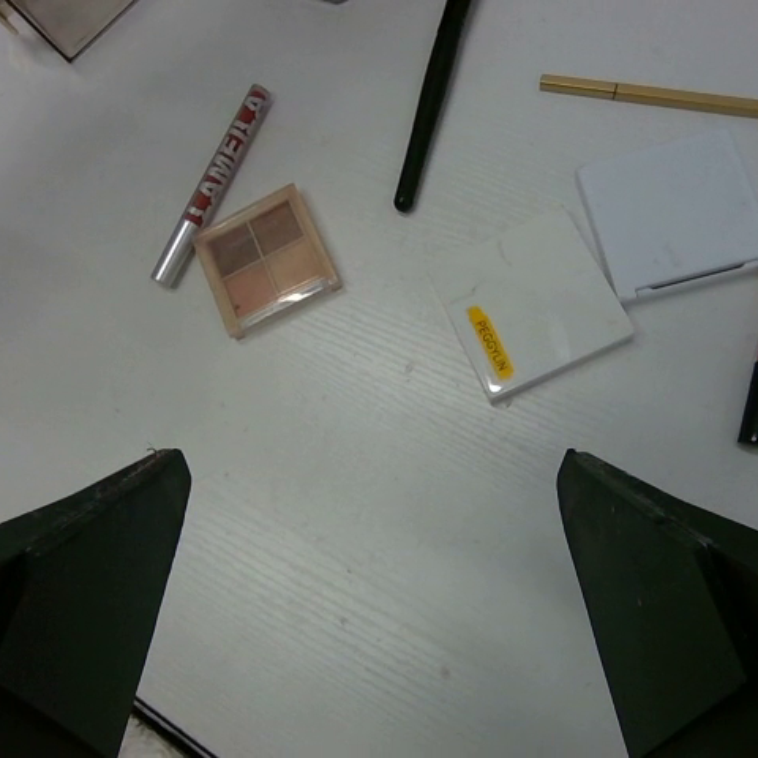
Operator: If the square palette at pixel (x=267, y=258) shifted slightly right in the frame, would the horizontal distance between the square palette at pixel (x=267, y=258) and the tan pencil at pixel (x=698, y=98) shrink?
Robot: yes
Operator: Is pulling the square palette at pixel (x=267, y=258) to the left in the photo a way to move it away from the tan pencil at pixel (x=698, y=98)?
Robot: yes
Operator: In a per-half count of items, which half's total, left or right, does the silver tube at pixel (x=212, y=185) add to?
Robot: left
Operator: Working up from the photo's lower edge, would the tan pencil at pixel (x=698, y=98) be met later than the square palette at pixel (x=267, y=258)?
Robot: yes
Operator: If you stood in front of the camera looking at it, would the silver tube at pixel (x=212, y=185) be on your right?
Robot: yes
